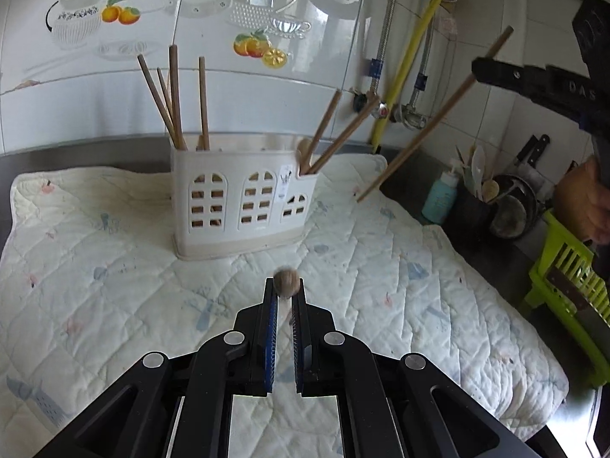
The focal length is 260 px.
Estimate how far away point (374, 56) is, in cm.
46.4
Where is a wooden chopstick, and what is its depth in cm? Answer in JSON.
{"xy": [308, 158], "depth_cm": 31.3}
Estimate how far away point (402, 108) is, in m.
0.544
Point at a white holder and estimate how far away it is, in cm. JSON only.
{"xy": [241, 195], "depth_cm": 30.4}
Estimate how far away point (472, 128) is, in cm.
51.8
